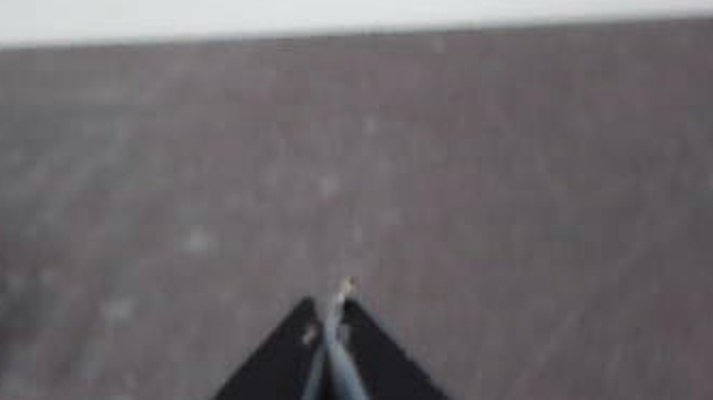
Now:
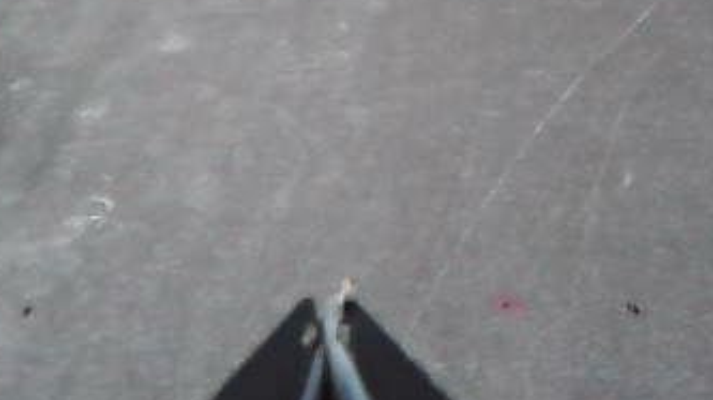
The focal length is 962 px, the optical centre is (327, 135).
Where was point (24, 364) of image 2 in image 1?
out of view
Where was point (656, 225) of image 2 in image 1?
out of view
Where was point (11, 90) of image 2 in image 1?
[42, 281]
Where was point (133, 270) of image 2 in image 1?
out of view
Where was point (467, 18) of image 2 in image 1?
[475, 238]
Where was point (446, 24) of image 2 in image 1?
[455, 243]
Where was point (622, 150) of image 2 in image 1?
[618, 387]
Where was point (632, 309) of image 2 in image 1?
out of view
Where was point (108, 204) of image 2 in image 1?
out of view
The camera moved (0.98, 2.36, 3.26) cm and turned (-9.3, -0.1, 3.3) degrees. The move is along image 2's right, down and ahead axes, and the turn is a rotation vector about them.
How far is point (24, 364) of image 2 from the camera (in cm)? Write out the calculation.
In image 1: out of view, so can't triangulate
Depth by eye ≈ 30.1 cm
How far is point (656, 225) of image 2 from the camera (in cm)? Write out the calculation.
In image 1: out of view, so can't triangulate
Depth by eye ≈ 31.1 cm
